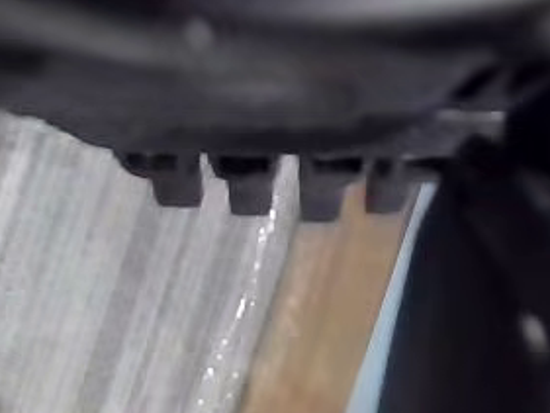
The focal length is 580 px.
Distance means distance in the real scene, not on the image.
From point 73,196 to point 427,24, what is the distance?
0.642m

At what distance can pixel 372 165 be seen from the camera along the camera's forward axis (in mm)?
103

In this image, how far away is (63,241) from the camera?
0.650 meters

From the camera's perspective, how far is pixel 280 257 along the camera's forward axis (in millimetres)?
752

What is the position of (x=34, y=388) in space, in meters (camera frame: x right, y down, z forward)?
(-0.271, 0.206, 0.664)

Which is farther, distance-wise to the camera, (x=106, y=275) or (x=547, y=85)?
(x=106, y=275)

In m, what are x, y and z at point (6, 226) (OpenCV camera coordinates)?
(-0.279, 0.021, 0.621)

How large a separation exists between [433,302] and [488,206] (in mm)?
12

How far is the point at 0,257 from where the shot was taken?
624 mm

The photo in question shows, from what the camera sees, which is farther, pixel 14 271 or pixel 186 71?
pixel 14 271

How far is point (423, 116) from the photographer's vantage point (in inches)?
2.38

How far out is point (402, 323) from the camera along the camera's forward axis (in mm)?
70

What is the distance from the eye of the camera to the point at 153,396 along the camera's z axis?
29.44 inches

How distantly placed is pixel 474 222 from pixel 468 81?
0.044 ft

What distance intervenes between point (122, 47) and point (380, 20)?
0.070 feet

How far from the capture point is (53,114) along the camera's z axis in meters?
0.063

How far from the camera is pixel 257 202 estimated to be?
123 millimetres

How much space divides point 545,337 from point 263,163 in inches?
2.52

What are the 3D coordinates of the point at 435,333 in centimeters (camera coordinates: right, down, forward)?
(1.7, 1.4, 6.1)

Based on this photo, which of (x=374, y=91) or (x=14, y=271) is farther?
(x=14, y=271)

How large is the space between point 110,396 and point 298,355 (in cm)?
23.8
